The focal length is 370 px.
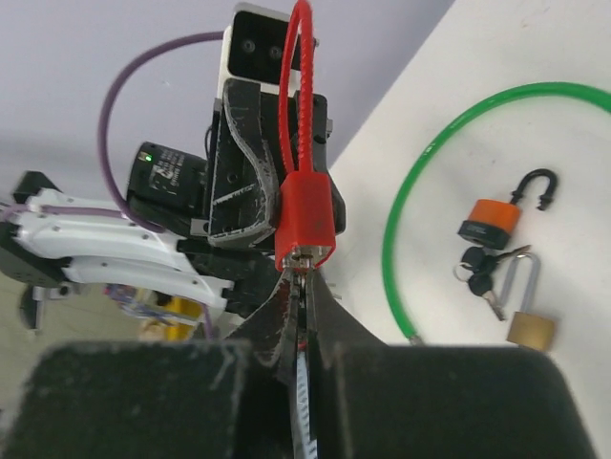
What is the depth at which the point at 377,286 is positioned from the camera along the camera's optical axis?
47.1 cm

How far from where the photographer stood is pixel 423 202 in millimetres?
457

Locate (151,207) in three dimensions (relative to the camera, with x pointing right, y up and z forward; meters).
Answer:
(-0.130, 0.020, 0.310)

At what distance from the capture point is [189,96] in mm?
647

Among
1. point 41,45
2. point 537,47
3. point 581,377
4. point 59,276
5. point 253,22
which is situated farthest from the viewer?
point 41,45

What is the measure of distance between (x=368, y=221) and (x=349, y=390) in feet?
1.678

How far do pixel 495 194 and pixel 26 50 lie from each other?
2.272ft

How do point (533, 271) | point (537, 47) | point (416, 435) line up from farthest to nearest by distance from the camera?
1. point (537, 47)
2. point (533, 271)
3. point (416, 435)

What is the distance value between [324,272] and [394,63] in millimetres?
405

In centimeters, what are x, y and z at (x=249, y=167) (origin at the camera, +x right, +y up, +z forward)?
(-3.2, 3.6, 20.7)

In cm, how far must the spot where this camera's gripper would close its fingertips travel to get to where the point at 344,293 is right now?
38.3

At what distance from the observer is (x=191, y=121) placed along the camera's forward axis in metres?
0.676

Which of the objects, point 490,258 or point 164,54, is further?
point 164,54

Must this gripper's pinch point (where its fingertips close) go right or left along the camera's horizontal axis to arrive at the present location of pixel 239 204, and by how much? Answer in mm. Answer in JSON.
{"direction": "left", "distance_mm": 36}

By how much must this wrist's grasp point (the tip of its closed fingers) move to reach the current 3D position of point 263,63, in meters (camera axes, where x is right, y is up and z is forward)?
(-0.027, 0.130, 0.099)

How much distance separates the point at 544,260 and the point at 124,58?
0.646 m

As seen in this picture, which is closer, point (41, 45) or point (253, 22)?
point (253, 22)

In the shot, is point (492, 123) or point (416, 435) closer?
point (416, 435)

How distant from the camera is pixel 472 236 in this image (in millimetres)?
352

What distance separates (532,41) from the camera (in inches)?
16.05

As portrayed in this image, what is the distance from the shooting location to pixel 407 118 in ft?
1.811

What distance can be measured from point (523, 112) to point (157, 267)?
444mm

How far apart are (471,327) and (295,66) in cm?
27.3

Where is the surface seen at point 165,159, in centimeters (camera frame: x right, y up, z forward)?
(-11.7, 6.0, 30.5)

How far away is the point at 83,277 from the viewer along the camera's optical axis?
44.1 centimetres

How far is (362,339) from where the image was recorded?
0.264 feet

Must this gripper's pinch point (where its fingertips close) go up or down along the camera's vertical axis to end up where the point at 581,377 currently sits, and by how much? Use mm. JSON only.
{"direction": "down", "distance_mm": 85}
